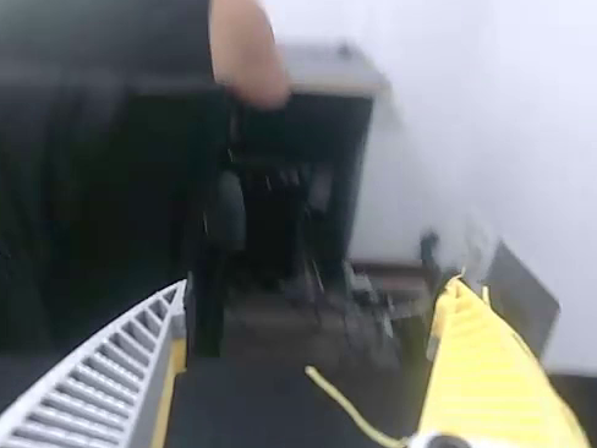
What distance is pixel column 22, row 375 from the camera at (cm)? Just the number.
40.6
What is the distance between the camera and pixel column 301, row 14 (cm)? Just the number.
156.1
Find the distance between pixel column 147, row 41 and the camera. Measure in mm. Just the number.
624
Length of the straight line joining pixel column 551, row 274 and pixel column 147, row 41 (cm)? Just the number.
95.8
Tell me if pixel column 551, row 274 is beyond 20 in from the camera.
yes
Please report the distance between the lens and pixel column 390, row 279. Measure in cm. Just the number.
183.6
